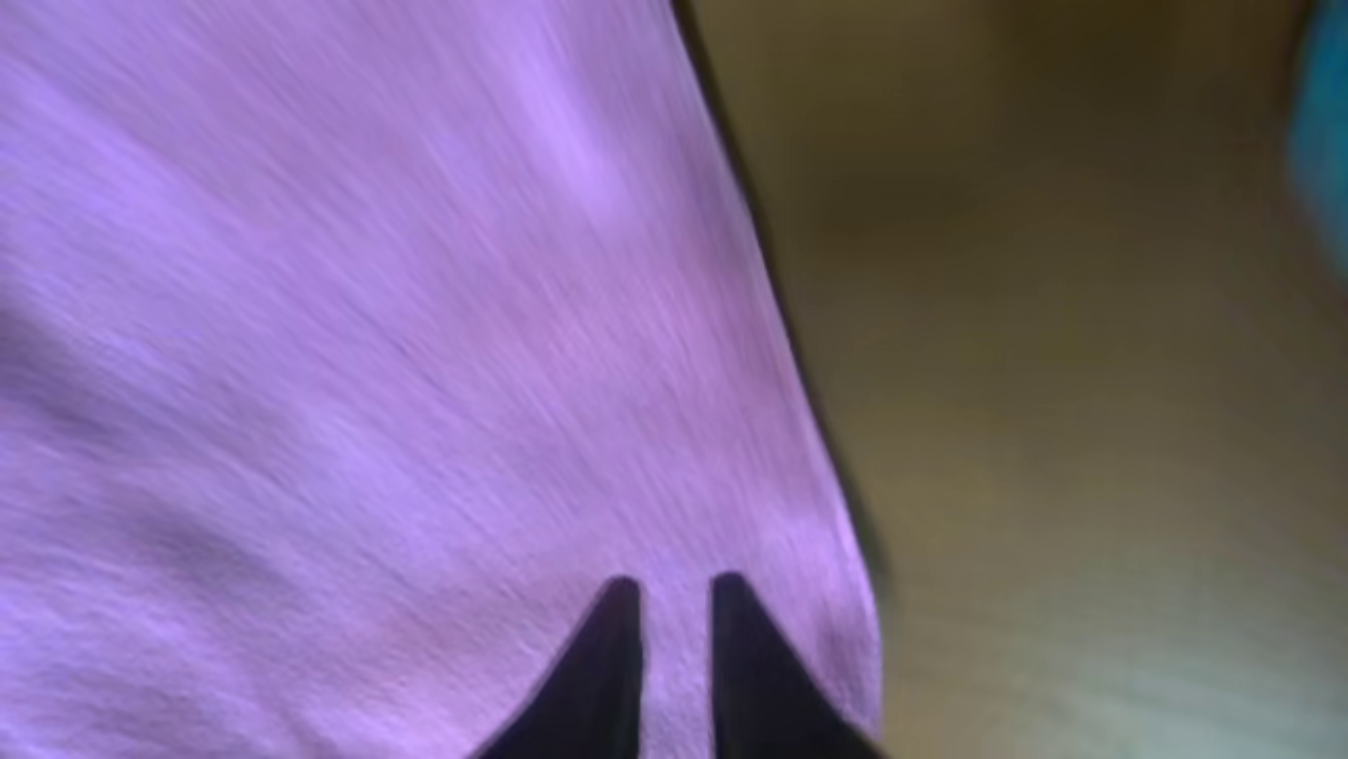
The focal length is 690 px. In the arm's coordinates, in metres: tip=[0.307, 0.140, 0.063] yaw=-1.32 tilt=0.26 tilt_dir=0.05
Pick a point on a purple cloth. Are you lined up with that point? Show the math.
Purple cloth: at (401, 386)
Where the gripper would land: (653, 463)
Offset right in the image ≈ -0.061 m
Offset up in the image ≈ 0.020 m
Image right, in the arm's axes = (cos(yaw), sin(yaw)) = (cos(-1.32), sin(-1.32)) = (0.248, -0.969)
Image up, in the arm's axes = (-sin(yaw), cos(yaw)) = (0.969, 0.248)
Move = offset right × image right + offset up × image up = -0.061 × (0.248, -0.969) + 0.020 × (0.969, 0.248) = (0.004, 0.064) m
Goal = tip + move = (0.307, 0.140) + (0.004, 0.064) = (0.311, 0.204) m
Length of the move = √(0.004² + 0.064²) = 0.064 m
Lined up (within 0.02 m)? 0.064 ≥ 0.02, so no
